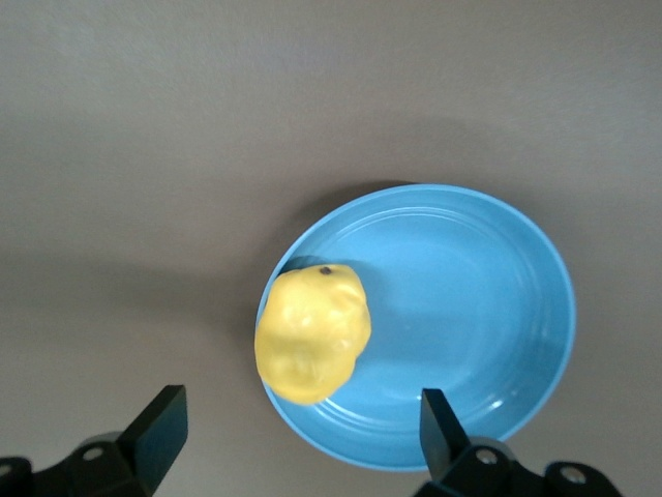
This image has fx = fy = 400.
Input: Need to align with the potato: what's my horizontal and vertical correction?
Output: Right 0.001 metres and up 0.014 metres
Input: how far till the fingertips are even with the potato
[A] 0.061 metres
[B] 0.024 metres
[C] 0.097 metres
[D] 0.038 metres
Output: [D] 0.038 metres
